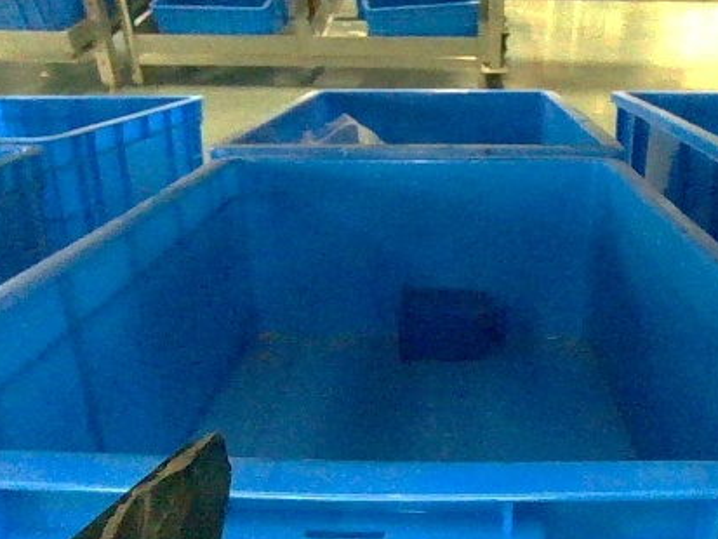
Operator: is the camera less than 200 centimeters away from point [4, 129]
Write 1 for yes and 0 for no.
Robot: 1
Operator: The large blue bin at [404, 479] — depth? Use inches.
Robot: 6.7 inches.
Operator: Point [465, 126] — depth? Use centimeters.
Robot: Maybe 100.0 centimeters.
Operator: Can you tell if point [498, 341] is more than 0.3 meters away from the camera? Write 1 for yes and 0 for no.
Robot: 1
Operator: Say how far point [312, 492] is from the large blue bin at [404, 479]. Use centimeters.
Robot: Just about 2.2 centimeters.
